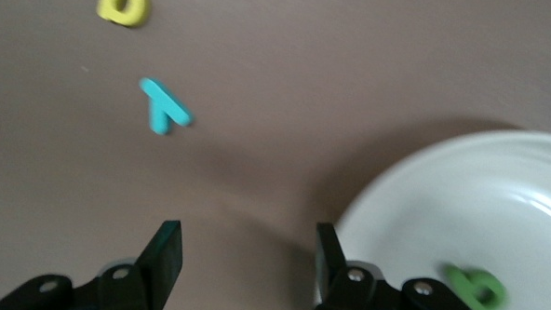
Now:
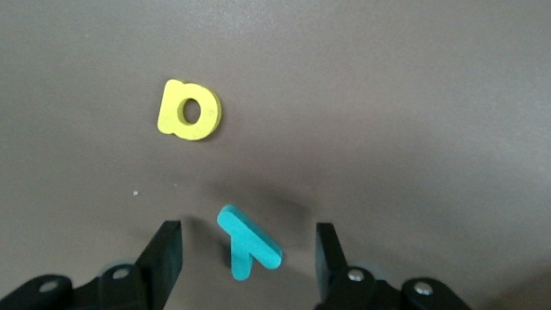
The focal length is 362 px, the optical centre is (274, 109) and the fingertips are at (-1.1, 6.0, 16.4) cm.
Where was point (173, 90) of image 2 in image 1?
out of view
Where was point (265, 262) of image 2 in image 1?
[177, 120]
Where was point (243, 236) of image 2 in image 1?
[160, 99]
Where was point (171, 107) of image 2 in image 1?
out of view
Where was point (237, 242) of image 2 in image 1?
[155, 103]
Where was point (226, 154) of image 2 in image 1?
[151, 39]
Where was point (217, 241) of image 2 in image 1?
[139, 101]
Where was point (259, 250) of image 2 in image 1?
[171, 109]
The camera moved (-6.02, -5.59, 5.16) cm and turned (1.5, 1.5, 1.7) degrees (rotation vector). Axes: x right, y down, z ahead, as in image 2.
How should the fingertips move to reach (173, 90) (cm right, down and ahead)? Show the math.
Same point in image 1: out of view, so can't triangulate
Depth by eye ≈ 15.6 cm
Right of the camera = (x - centre x) × depth / focal length = (173 - 274) × 15.6 / 362 = -4.4 cm
Down from the camera = (y - centre y) × depth / focal length = (90 - 109) × 15.6 / 362 = -0.8 cm
From the fingertips = (right, down, depth) - fingertips = (-4.4, -0.8, 15.6) - (-1.1, 6.0, 16.4) = (-3.3, -6.8, -0.8) cm
If I closed now, would that point be between the fingertips? no
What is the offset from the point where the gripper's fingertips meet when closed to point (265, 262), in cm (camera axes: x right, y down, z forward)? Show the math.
Same point in image 1: (177, 120)
Lens distortion: small
Corrected for the turn = (177, 120) rotated by (-1.5, -1.5, -1.7) degrees = (167, 133)
Parallax in y = 133 - 262 = -129 px
Pixels from centre = 133 - 109 = 24 px
Depth = (focal length × move down - pixels from centre × move ahead) / parallax = (362 × (-5.59) - 24 × 5.16) / (-129) = (-2023.58 - 123.84) / (-129) = -2147.42 / (-129) = 16.6 cm
Right of the camera = (x - centre x) × depth / focal length = (265 - 274) × 16.6 / 362 = -0.4 cm
Down from the camera = (y - centre y) × depth / focal length = (262 - 109) × 16.6 / 362 = 7.0 cm
From the fingertips = (right, down, depth) - fingertips = (-0.4, 7.0, 16.6) - (-1.1, 6.0, 16.4) = (0.7, 1.0, 0.2) cm
If I closed now, would that point be between the fingertips? maybe
